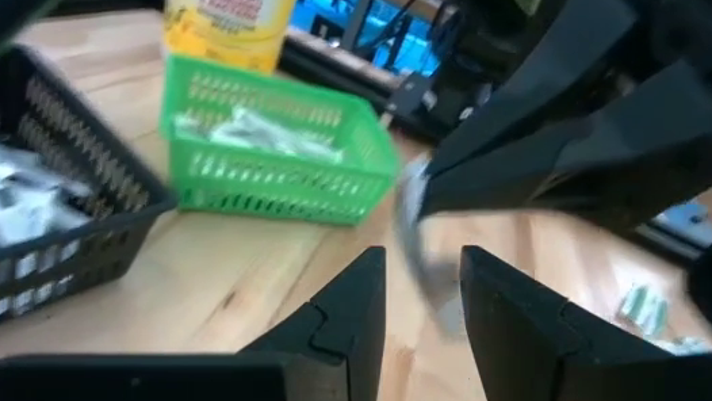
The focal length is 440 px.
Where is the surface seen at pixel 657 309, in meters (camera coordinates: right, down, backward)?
(0.277, 0.100, -0.383)

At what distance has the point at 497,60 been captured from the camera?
439 millimetres

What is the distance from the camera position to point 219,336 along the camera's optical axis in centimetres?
21.6

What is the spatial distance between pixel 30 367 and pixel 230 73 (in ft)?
1.058

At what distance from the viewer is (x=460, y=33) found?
1.418 ft

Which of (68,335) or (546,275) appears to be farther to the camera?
(546,275)

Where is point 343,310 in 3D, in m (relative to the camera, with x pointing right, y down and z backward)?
(-0.002, 0.018, -0.071)

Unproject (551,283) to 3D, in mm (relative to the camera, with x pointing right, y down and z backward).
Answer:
(164, 70, -358)

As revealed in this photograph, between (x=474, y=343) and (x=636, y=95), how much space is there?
79 mm

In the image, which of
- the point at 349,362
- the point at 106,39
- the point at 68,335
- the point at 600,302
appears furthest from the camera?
the point at 106,39

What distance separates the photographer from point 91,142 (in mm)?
228

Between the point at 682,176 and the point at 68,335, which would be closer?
the point at 682,176

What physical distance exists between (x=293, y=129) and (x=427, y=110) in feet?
0.630

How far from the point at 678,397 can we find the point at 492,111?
0.311 feet

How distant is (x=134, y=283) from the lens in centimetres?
22.3

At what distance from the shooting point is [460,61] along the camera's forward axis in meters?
0.451

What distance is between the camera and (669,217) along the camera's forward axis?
52.7cm

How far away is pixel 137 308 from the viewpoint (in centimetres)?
21.3

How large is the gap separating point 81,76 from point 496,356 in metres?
0.391

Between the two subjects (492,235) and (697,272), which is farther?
(492,235)

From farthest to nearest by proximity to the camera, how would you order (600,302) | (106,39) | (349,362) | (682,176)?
1. (106,39)
2. (600,302)
3. (682,176)
4. (349,362)

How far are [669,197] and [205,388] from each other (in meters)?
0.133

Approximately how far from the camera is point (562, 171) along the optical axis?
4.53 inches
